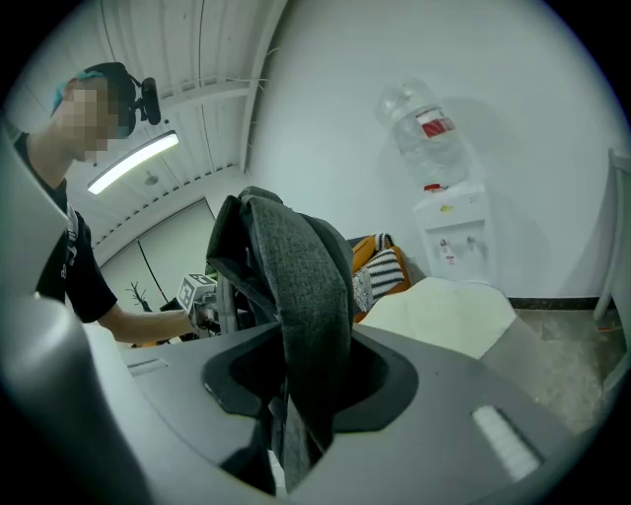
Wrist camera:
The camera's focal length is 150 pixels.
Point (290, 203): less than 40 inches from camera? Reply YES or NO.
Answer: NO.
Find the depth of point (449, 202). In inches, please. Roughly is fine. Say it as you would aloud.
Answer: Sixteen inches.
is point (186, 311) more distant from the lens than point (435, 225)
Reply YES or NO.
Answer: NO.
How far is point (186, 311) from point (400, 326) in inches? Roughly is fine. Say it as you would aloud.
Answer: Thirty-two inches.
Check if point (401, 280) is closer to camera than point (180, 264). Reply YES or NO.
Answer: YES.
